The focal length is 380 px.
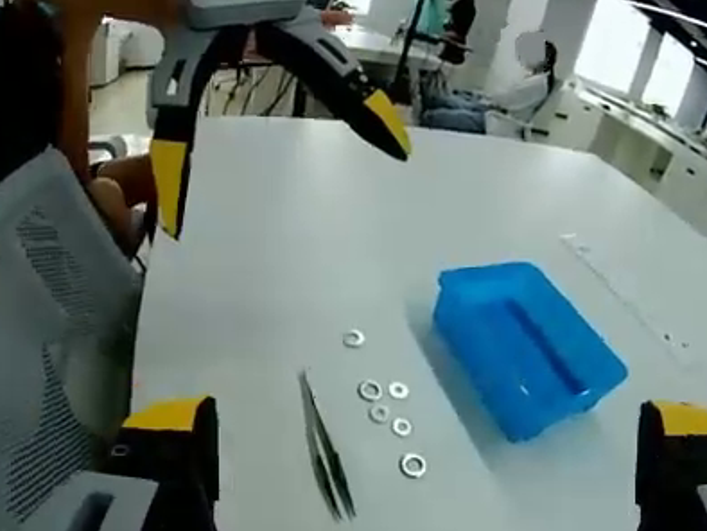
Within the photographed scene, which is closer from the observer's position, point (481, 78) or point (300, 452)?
point (300, 452)

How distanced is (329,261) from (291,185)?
0.170m

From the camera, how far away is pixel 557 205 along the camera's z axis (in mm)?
637

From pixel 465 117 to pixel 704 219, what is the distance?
1.768 meters

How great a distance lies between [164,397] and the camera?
0.255 meters

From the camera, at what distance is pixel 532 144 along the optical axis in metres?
0.938

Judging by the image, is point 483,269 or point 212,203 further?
point 212,203

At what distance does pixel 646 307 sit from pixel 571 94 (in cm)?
332.6

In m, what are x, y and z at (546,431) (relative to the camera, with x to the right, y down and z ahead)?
(0.156, 0.147, 0.272)

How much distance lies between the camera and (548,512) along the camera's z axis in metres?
0.213

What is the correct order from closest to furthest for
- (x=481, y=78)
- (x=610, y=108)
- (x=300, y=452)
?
(x=300, y=452) < (x=610, y=108) < (x=481, y=78)

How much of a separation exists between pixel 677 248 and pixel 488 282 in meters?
0.601

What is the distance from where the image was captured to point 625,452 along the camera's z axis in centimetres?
24.8

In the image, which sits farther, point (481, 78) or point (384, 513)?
point (481, 78)

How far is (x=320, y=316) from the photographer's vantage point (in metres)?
0.350

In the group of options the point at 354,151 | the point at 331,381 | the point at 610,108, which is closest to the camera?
the point at 331,381

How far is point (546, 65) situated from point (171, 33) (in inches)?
89.60

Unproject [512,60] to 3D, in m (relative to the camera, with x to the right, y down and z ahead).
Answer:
(1.751, -2.380, 3.627)

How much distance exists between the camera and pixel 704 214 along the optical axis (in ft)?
5.473

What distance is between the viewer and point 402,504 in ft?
0.724

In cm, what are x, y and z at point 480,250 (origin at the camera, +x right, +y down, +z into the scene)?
(16.4, -1.9, 47.4)

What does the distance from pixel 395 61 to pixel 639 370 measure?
2.137 meters

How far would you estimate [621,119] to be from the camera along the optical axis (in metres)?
2.362
